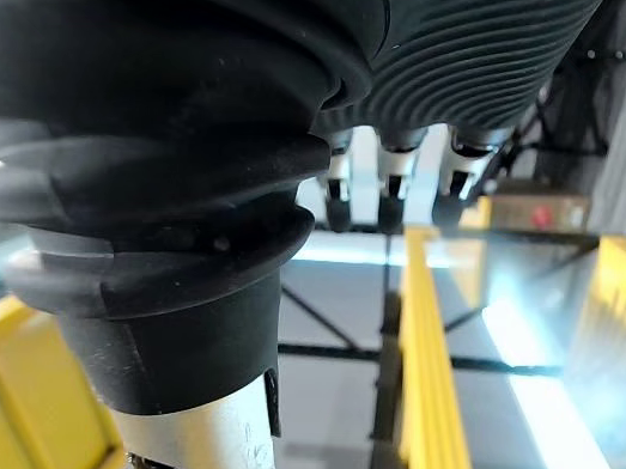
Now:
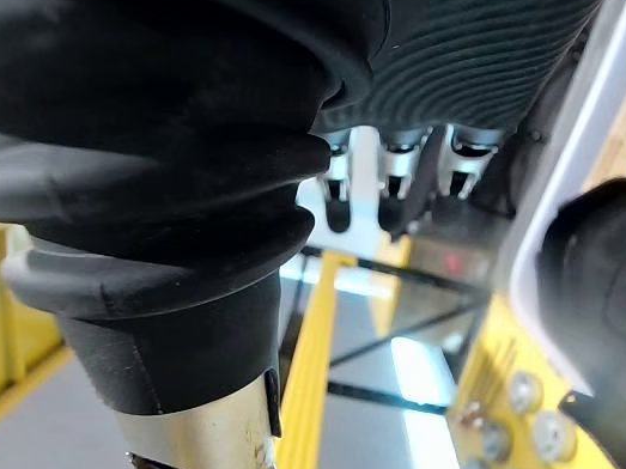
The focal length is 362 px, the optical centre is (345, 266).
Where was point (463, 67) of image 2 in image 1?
on the gripper
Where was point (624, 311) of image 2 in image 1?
out of view
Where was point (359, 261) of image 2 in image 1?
[443, 231]
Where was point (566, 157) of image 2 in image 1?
out of view
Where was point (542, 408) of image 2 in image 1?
out of view
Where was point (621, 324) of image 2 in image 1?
out of view
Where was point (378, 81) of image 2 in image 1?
on the gripper
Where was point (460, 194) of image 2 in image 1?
on the gripper
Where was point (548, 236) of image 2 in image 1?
out of view
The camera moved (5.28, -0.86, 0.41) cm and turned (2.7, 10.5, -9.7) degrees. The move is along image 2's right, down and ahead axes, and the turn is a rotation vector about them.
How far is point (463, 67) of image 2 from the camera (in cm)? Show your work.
Same point in image 1: it moves with the camera, so can't triangulate
Depth by eye ≈ 7.6 cm
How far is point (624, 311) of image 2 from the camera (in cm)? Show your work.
Same point in image 1: out of view, so can't triangulate
Depth by eye ≈ 22.4 cm
